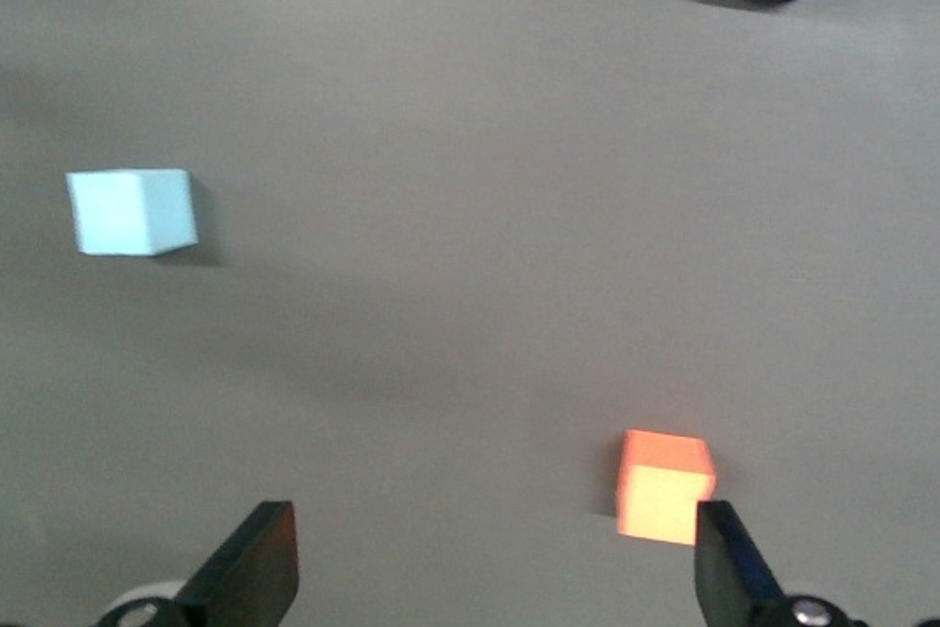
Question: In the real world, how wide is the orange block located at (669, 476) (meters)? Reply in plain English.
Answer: roughly 0.07 metres

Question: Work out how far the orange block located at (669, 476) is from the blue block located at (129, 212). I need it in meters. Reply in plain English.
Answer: Looks like 0.46 metres.

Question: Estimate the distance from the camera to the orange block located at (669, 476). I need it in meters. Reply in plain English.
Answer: 0.53 metres, roughly.

